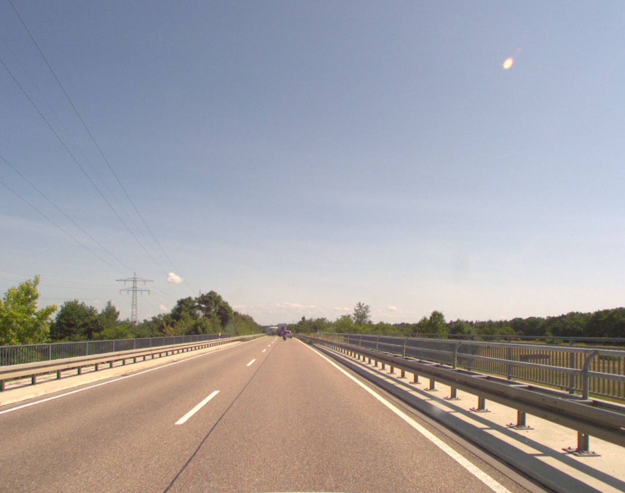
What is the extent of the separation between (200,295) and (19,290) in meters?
50.2

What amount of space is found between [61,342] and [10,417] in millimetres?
7710

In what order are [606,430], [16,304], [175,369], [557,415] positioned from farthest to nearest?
[16,304] > [175,369] > [557,415] > [606,430]

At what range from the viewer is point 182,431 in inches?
242

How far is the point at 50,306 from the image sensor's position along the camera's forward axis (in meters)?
18.2

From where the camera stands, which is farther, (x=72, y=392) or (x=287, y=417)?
(x=72, y=392)

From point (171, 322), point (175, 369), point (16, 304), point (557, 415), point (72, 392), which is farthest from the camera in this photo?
point (171, 322)

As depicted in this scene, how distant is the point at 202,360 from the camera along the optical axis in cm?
2100

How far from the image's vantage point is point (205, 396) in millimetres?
9389

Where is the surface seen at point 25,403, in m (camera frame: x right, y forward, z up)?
(-6.23, 8.66, -3.29)

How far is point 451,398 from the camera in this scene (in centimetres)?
862

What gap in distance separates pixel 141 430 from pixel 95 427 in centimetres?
90

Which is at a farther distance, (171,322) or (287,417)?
(171,322)

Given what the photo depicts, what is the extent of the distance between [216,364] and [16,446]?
13.5 meters

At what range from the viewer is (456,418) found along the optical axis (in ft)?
21.9

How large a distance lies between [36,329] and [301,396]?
1547 cm

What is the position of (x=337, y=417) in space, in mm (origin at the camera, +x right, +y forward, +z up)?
(411, 7120, -2858)

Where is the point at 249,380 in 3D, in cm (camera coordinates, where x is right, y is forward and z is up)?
(-193, 1257, -392)

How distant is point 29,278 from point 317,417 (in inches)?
697

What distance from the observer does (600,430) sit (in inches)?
163

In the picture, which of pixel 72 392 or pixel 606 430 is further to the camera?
pixel 72 392

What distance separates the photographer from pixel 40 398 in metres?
9.29

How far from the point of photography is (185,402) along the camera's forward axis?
866cm
